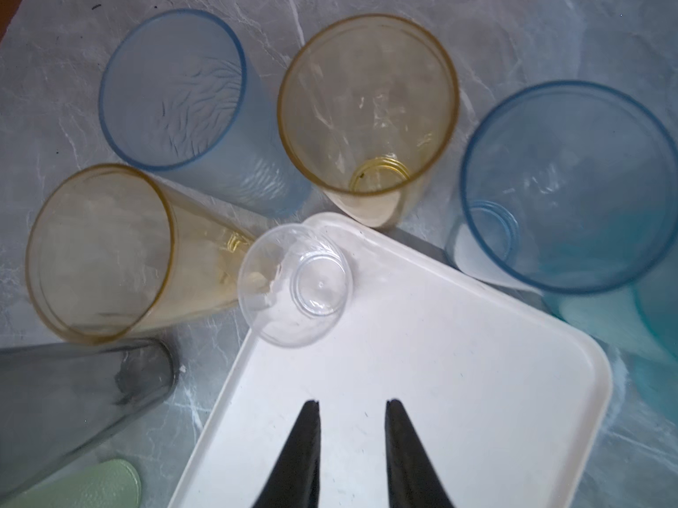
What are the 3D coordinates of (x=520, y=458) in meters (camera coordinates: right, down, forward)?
(0.140, 0.146, 0.224)

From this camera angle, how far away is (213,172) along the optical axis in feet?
0.526

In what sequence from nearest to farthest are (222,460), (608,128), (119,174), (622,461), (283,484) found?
1. (283,484)
2. (608,128)
3. (119,174)
4. (622,461)
5. (222,460)

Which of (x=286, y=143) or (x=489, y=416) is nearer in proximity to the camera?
(x=286, y=143)

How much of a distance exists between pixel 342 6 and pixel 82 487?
46.0cm

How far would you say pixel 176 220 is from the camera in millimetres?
148

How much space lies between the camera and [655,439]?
0.209m

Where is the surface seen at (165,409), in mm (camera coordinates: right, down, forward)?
(-160, 134, 292)

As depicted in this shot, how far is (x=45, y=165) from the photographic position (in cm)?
35.0

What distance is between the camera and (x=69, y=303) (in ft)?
0.542

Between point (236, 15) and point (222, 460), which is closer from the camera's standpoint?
point (222, 460)

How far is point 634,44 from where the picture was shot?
23.7cm

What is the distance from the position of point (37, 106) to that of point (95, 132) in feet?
0.292

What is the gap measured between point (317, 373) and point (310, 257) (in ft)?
0.309

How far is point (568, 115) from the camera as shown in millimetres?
123

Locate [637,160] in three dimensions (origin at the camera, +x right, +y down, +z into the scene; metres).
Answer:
(0.125, -0.037, 0.116)

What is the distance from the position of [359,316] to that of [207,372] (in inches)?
5.92

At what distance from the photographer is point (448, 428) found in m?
0.237

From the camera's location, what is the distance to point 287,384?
0.876ft

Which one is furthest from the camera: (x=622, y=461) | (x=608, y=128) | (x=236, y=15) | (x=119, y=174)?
(x=236, y=15)

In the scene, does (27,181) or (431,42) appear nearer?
(431,42)

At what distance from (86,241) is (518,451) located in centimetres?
32.2

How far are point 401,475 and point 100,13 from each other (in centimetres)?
51.3
